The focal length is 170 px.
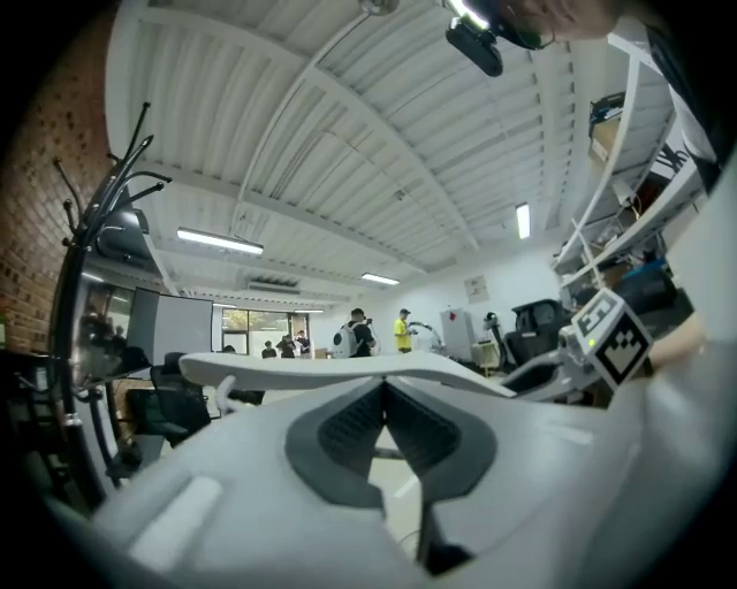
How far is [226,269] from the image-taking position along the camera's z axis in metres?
2.869

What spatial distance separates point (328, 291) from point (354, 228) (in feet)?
9.036

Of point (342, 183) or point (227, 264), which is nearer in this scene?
point (342, 183)

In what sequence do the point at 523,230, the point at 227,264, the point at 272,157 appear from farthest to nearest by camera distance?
the point at 227,264
the point at 523,230
the point at 272,157

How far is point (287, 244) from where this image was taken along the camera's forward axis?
2626 mm

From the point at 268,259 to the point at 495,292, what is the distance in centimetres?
448.3

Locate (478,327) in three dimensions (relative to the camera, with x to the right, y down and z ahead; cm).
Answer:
(211.3, 73.0, 324.0)

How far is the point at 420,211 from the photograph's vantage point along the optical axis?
2310mm

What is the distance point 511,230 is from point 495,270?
2.945 feet

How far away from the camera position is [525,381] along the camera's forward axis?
18.1 centimetres

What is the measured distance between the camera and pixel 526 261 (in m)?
2.750

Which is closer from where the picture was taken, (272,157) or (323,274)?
(272,157)

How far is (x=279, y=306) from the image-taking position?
426.5 cm

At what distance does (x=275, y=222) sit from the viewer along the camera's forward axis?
6.891ft

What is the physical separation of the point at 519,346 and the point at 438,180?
6.247 feet

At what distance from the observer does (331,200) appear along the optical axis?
194.1 cm

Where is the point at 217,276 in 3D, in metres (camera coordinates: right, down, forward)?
(-3.474, -0.335, 3.032)
